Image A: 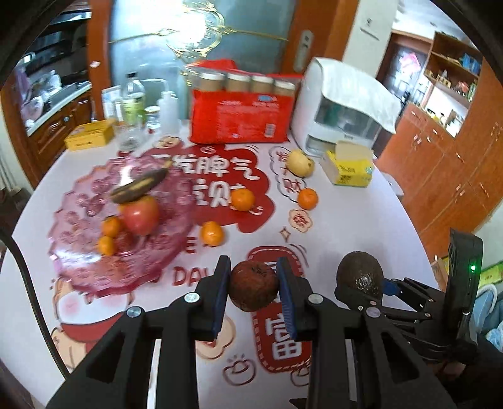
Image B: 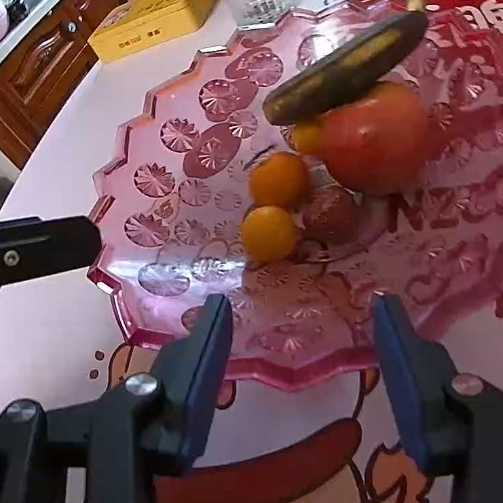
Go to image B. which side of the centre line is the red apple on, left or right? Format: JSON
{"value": "right"}
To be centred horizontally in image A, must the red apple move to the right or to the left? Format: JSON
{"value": "right"}
